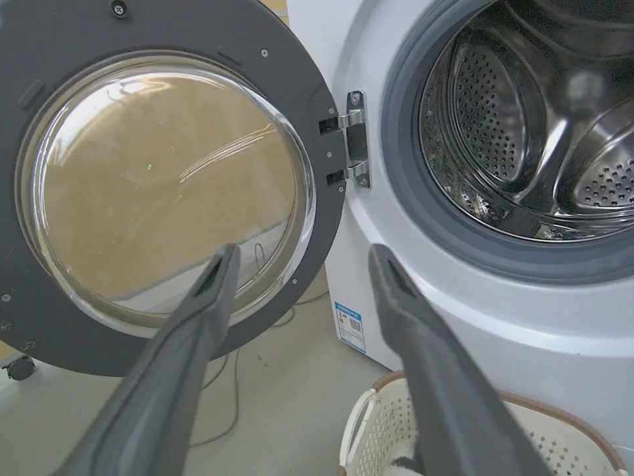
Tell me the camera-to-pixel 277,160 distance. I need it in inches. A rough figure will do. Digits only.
15
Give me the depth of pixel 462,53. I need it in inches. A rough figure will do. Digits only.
27
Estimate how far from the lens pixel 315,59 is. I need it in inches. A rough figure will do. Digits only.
18
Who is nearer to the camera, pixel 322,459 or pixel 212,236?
pixel 212,236
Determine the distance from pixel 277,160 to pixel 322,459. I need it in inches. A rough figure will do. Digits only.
20
